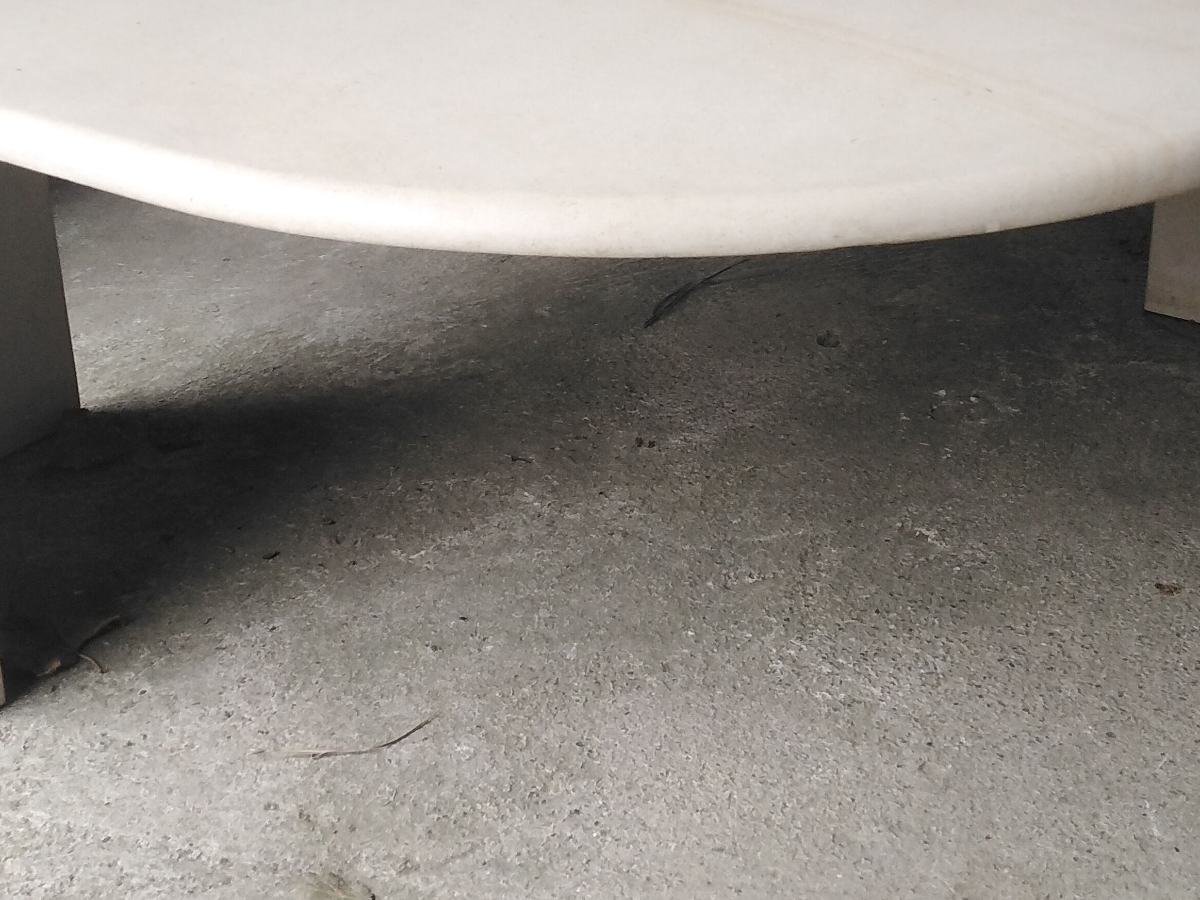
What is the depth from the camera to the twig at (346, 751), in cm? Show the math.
Edges: (256, 756), (434, 719)
True size across the line of sight ≈ 10.8 cm
Size in pixels = √((434 - 256)² + (756 - 719)²) = 182 px
Focal length ≈ 1610 px
Depth = focal length × true size / size in pixels = 1610 × 10.8 / 182 = 95.5 cm
